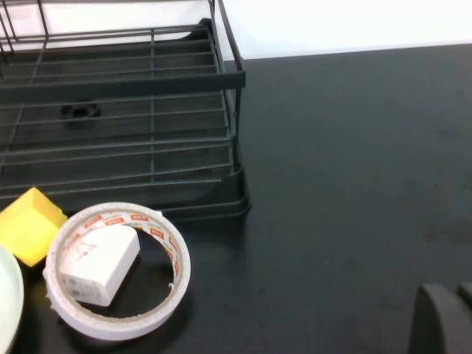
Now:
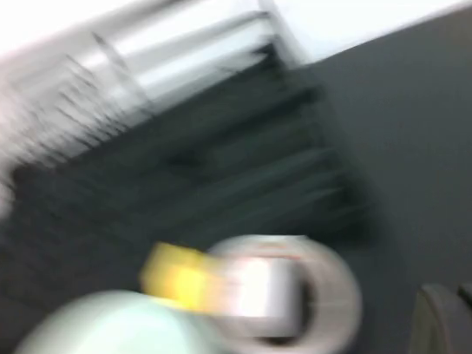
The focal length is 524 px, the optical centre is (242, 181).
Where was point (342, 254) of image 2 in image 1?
[197, 242]
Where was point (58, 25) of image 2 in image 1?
out of view
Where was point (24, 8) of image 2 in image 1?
out of view
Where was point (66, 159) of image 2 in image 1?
out of view
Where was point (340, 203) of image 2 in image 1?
[210, 194]
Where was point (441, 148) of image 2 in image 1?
[315, 173]
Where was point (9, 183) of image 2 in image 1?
out of view
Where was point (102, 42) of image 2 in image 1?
out of view
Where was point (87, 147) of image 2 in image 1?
out of view
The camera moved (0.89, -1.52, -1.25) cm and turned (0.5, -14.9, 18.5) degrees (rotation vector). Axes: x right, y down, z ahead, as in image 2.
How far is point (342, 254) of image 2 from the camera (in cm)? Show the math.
Match in image 1: (197, 242)
Lens distortion: small
With the camera's turn undone = (197, 242) rotated by (-0.5, 14.9, -18.5) degrees = (355, 237)
Parallax in y = 237 - 254 = -17 px
Pixels from centre = 237 - 181 = 56 px
Depth = (focal length * move down - pixels from centre * move ahead) / parallax = (524 * (-1.52) - 56 * (-1.25)) / (-17) = (-796.48 - (-70)) / (-17) = -726.48 / (-17) = 42.7 cm
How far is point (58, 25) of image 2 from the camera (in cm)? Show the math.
Match in image 1: out of view, so can't triangulate
Estimated depth ≈ 64.8 cm
